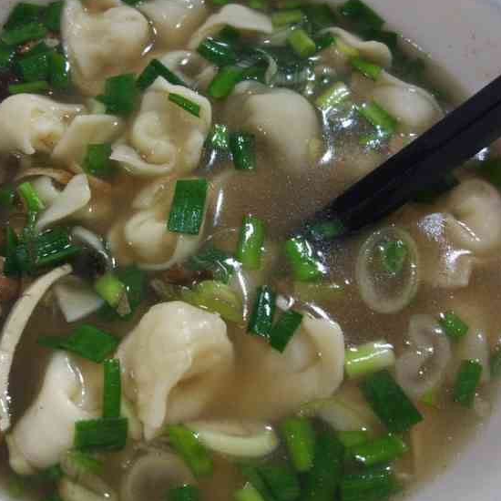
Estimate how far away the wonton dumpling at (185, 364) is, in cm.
17.3
